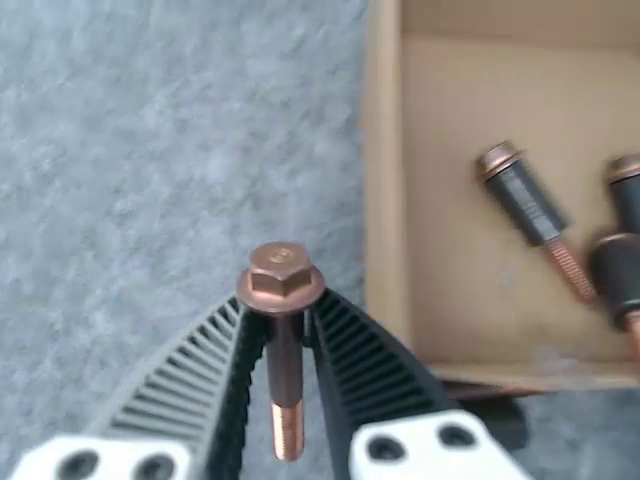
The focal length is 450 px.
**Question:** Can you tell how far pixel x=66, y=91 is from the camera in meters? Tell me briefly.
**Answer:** 0.18 m, roughly.

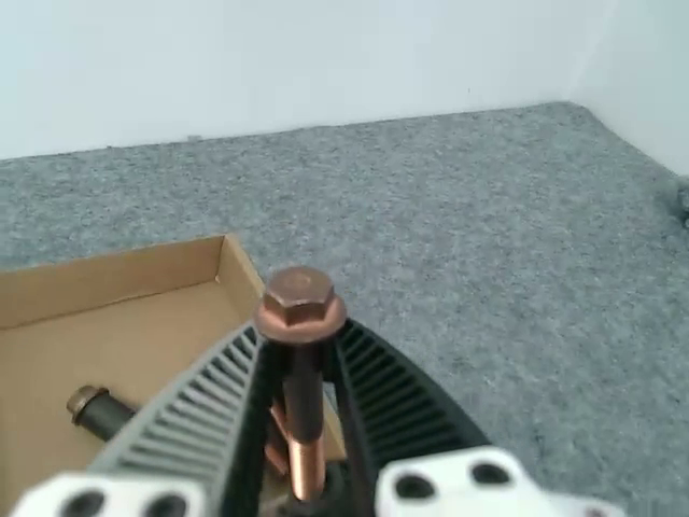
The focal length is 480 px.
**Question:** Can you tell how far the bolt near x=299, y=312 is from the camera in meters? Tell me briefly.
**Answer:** 0.10 m, roughly.

